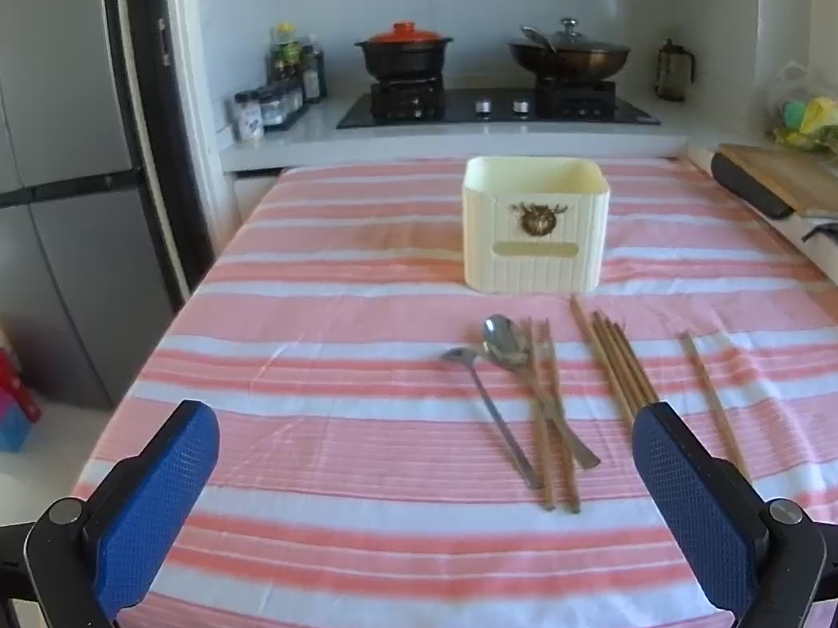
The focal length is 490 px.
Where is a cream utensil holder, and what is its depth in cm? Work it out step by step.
Pixel: (536, 217)
Edge pixels: (463, 225), (605, 225)
Span in the image = 605 - 463 = 142 px
Real span: about 15.6 cm
Distance from the camera = focal length * real span / span in the image = 490 * 15.6 / 142 = 53.8 cm
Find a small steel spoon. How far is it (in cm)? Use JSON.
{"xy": [460, 355], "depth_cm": 47.4}
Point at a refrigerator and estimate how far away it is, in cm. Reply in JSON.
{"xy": [39, 135], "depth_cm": 90.2}
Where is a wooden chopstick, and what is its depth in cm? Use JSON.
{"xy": [548, 343], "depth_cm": 47.8}
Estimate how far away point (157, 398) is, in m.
0.42
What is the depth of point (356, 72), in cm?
145.2
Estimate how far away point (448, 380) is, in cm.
44.5
